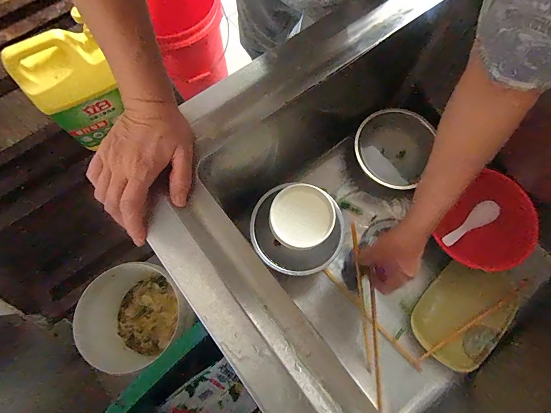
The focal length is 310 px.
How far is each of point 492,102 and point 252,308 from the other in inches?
13.43

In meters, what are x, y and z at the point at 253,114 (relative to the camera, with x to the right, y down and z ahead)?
(-0.025, -0.107, 0.361)

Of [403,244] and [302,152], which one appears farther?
[302,152]

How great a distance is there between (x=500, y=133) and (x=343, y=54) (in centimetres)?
20.2

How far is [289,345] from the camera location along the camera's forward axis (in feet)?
0.927

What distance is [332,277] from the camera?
0.569 m

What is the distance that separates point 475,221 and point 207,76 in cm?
93.8

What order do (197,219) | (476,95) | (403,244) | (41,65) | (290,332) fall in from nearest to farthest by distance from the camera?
(290,332), (197,219), (476,95), (403,244), (41,65)

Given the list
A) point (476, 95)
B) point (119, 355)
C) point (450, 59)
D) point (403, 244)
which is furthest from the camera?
point (119, 355)

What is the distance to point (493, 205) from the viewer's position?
0.582 m

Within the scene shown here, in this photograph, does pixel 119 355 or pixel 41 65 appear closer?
pixel 41 65

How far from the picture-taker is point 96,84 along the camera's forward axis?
24.57 inches

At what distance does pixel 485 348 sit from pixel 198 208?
532 millimetres

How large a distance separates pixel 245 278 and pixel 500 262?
1.572 feet

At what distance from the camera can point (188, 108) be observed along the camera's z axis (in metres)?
0.358

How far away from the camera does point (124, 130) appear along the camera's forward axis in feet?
1.016

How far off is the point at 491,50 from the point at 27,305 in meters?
1.128

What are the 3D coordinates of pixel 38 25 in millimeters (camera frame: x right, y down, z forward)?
(-557, -426, 730)

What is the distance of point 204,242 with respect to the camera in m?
0.316

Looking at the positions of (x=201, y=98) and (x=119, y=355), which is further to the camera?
(x=119, y=355)

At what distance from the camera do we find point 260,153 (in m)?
0.598

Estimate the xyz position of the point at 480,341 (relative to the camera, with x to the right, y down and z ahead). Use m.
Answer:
(0.352, 0.232, 0.529)

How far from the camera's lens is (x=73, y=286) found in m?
0.926
